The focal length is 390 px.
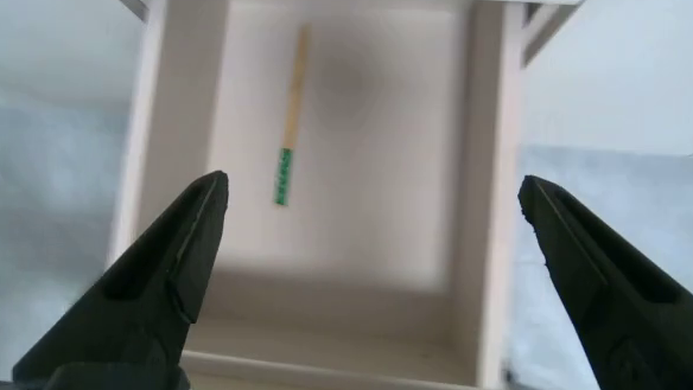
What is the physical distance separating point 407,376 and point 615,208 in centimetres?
65.6

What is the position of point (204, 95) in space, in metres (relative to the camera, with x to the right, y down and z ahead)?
(-0.177, -0.125, 0.483)

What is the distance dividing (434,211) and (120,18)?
0.398m

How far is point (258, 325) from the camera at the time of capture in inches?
18.89

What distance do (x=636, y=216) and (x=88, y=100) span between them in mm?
1047

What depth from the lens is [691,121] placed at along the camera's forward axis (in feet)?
1.732

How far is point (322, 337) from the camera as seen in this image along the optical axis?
454mm

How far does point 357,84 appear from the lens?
50.3 cm

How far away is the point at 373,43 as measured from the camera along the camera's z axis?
1.646 ft

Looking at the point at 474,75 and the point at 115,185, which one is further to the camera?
the point at 115,185

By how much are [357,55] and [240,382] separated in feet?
1.310

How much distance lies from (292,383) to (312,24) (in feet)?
1.404

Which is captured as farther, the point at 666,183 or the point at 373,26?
the point at 666,183

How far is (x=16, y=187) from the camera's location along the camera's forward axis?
2.944ft

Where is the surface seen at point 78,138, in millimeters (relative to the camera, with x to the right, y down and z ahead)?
(-619, -132, 893)

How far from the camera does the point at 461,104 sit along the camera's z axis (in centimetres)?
49.0

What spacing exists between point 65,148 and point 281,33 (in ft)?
2.266

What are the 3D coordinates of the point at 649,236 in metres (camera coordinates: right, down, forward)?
(0.597, 0.082, 0.753)

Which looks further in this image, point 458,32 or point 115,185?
point 115,185

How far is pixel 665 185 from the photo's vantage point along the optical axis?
2.501 ft

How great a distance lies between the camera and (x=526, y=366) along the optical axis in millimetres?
755
